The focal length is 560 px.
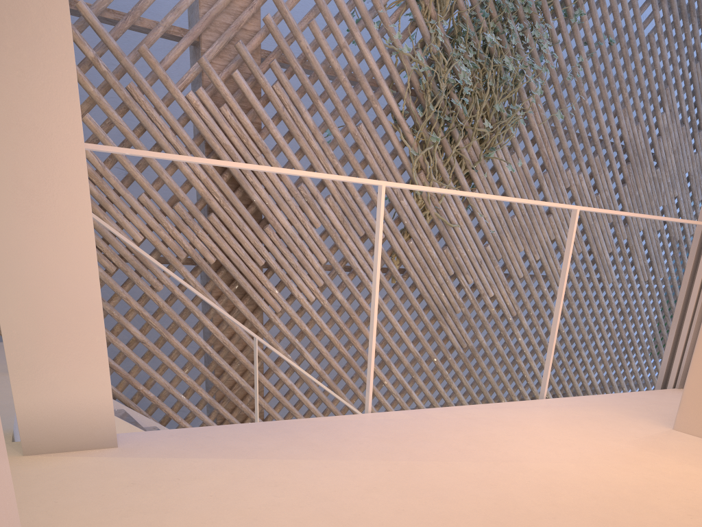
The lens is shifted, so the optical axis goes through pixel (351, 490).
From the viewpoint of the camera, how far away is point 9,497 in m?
0.34

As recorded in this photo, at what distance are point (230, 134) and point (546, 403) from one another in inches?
65.7

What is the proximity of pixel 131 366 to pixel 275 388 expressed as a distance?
1.54 metres

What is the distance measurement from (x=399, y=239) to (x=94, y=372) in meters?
2.21

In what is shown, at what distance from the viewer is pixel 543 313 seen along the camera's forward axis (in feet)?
11.6

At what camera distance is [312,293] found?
271 centimetres

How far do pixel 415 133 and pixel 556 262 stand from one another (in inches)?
50.0

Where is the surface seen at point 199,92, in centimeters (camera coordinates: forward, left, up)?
(210, 56, 148)

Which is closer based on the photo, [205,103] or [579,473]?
[579,473]

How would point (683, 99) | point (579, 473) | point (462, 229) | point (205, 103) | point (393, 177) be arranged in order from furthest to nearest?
point (683, 99), point (462, 229), point (393, 177), point (205, 103), point (579, 473)

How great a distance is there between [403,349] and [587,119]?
1.97m

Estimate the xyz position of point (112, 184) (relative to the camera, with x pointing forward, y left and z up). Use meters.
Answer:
(2.05, 0.86, 1.11)

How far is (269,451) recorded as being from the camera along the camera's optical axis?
1037 millimetres

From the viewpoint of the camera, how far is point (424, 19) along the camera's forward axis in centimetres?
248

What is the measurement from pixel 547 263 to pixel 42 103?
3.18m

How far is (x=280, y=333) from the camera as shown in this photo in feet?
8.76

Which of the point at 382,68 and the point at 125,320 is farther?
the point at 382,68

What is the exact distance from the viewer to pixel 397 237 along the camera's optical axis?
278 cm

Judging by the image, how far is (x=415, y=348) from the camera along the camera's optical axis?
307 centimetres

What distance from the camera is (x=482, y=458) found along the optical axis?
3.48 feet

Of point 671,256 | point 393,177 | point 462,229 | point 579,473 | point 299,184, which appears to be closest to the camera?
point 579,473

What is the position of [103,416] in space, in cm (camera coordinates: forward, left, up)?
(98, 43, 13)

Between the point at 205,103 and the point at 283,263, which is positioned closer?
the point at 205,103
